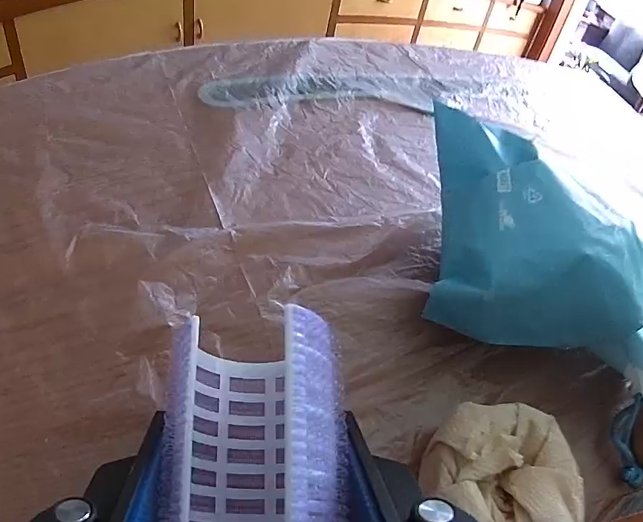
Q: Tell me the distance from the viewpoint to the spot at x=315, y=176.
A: roughly 20.3 centimeters
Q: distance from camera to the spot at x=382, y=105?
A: roughly 25.6 centimeters
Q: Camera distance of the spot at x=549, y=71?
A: roughly 39.5 centimeters
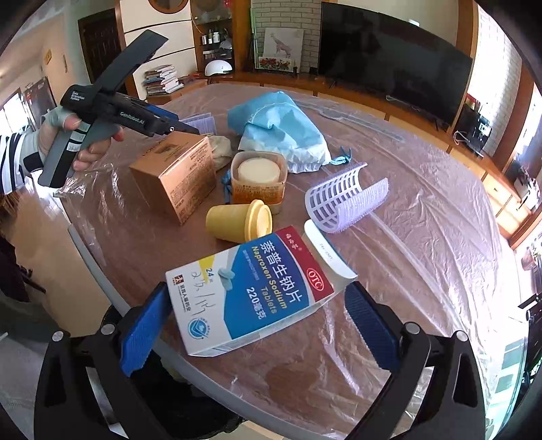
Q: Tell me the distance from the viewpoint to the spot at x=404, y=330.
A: roughly 6.2 centimeters
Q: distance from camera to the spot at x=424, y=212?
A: roughly 18.4 centimeters
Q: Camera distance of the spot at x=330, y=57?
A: roughly 116.8 centimeters
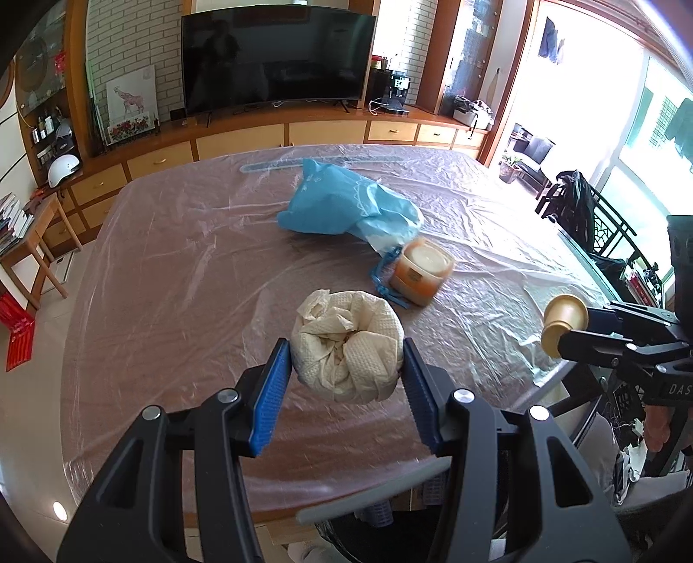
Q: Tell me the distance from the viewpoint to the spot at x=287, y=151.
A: roughly 38.5 centimeters
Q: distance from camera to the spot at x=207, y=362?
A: roughly 16.6 centimeters
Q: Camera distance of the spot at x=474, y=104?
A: roughly 176.2 centimeters
